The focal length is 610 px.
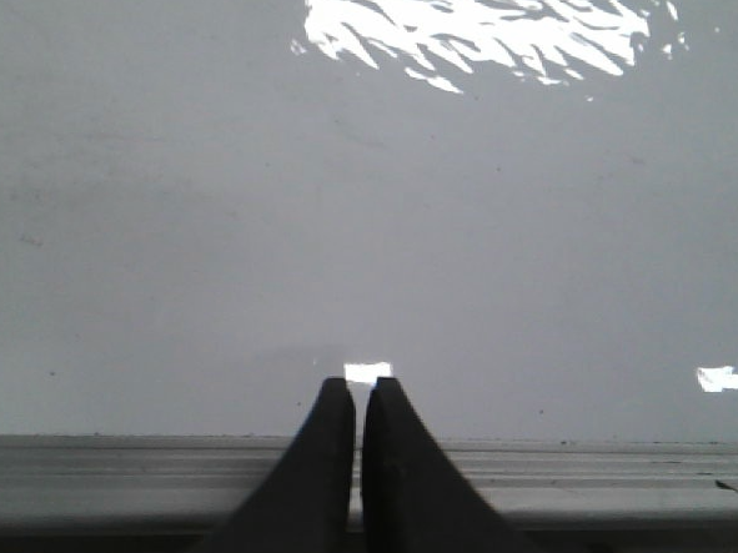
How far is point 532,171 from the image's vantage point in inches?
7.19

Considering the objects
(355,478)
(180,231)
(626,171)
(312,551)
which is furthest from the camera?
(626,171)

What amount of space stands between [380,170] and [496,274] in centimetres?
4.4

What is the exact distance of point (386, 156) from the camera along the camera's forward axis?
0.572 feet

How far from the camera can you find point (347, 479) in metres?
0.08

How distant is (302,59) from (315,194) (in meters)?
0.04

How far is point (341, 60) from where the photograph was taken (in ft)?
0.58

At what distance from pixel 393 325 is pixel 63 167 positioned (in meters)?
0.10

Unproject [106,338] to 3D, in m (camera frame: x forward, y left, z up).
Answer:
(0.154, 0.065, -0.015)

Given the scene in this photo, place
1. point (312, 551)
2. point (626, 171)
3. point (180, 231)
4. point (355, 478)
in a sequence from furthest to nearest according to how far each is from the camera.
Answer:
point (626, 171) → point (180, 231) → point (355, 478) → point (312, 551)

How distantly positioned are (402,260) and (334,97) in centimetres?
5.1

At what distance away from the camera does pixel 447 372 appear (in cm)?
16.7

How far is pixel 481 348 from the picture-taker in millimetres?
170

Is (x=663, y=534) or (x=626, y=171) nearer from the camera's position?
(x=663, y=534)

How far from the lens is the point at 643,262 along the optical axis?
18.5 cm

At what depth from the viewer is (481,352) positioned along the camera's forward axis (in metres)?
0.17

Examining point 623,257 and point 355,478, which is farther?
point 623,257

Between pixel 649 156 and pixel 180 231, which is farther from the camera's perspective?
pixel 649 156

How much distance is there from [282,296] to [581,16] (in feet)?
0.42

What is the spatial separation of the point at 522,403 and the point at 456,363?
0.068ft

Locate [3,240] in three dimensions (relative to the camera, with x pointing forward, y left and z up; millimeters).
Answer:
(153, 91, 9)

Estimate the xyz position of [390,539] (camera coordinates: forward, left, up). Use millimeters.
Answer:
(75, -2, -31)

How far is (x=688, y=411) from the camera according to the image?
0.584 ft
